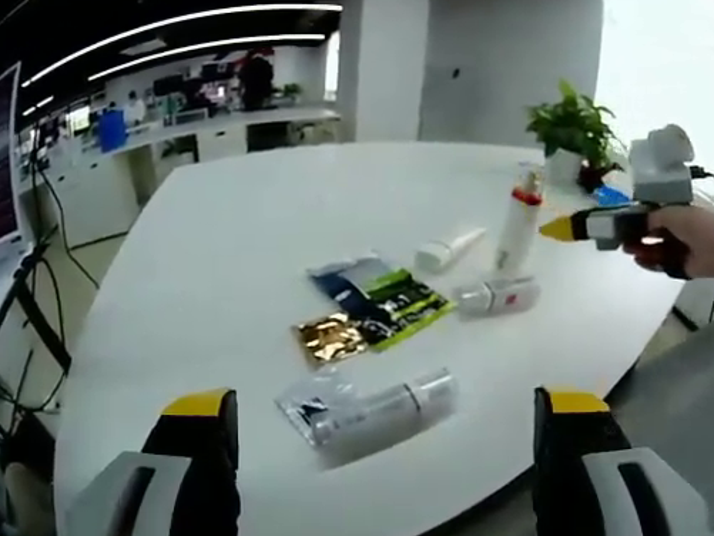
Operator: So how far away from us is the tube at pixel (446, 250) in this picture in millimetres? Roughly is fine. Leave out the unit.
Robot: 409
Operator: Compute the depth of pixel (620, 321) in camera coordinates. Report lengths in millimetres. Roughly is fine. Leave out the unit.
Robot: 304
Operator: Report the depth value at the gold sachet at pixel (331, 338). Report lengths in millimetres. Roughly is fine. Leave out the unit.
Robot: 306
